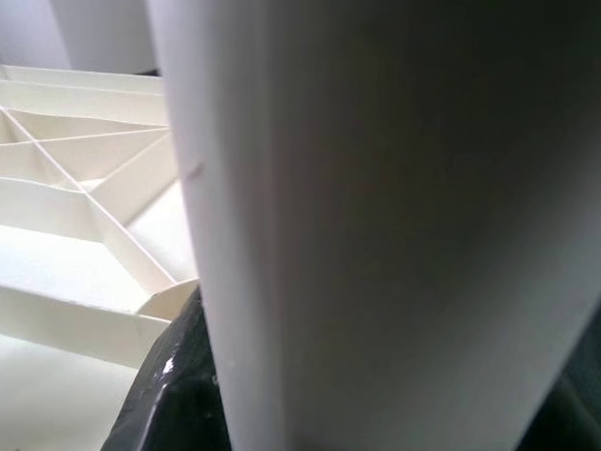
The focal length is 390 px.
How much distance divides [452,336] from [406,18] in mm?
42

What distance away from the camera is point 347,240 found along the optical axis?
5.1 centimetres

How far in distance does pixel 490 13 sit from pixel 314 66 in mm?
19

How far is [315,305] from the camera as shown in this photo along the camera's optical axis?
0.055 meters

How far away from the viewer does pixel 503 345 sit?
0.058 m

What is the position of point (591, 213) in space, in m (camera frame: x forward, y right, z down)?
(0.051, 0.038, -0.002)

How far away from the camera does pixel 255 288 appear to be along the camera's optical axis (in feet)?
0.191

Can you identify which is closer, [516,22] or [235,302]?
[516,22]

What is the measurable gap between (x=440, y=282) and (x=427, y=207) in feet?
0.036

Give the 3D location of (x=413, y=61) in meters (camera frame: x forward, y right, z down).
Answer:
(0.042, 0.012, -0.018)

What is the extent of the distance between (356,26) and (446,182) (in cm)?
2.0

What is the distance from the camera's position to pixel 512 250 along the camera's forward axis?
0.051m

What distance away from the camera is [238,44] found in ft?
0.154

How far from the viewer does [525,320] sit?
0.057 metres

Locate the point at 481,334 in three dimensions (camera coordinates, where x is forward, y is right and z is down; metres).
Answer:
(0.056, 0.026, 0.016)

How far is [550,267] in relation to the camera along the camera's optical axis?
0.175ft

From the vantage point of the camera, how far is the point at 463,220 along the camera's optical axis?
4.8cm
